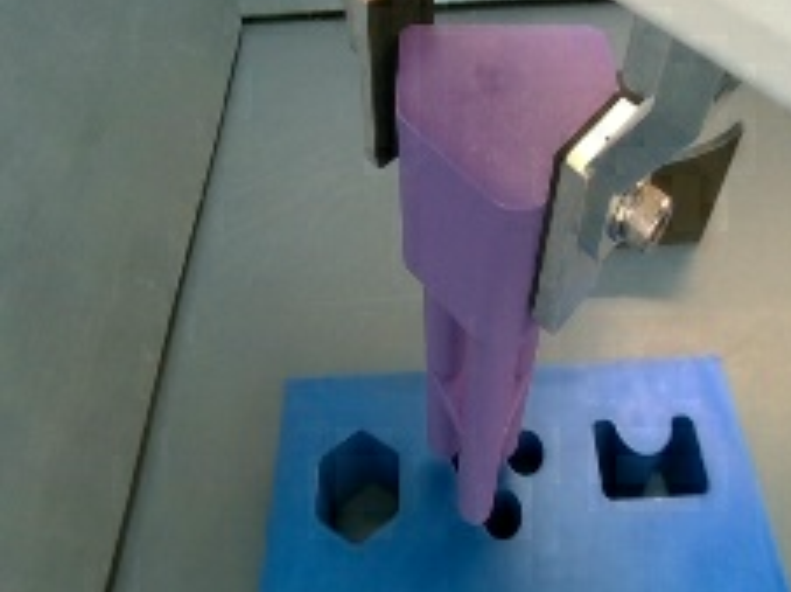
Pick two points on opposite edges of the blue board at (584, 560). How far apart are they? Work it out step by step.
Actual span ≈ 22.6 cm
Edges: (267, 560), (775, 560)
Span in pixels = 775 − 267 = 508 px
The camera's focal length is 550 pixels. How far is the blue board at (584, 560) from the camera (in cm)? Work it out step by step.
Distance = focal length × actual span ÷ span in pixels = 550 × 22.6 ÷ 508 = 24.5 cm
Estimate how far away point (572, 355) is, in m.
0.35
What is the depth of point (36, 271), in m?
0.29
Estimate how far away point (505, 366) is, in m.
0.17
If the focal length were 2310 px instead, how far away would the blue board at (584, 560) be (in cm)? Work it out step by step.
Distance = focal length × actual span ÷ span in pixels = 2310 × 22.6 ÷ 508 = 102.8 cm
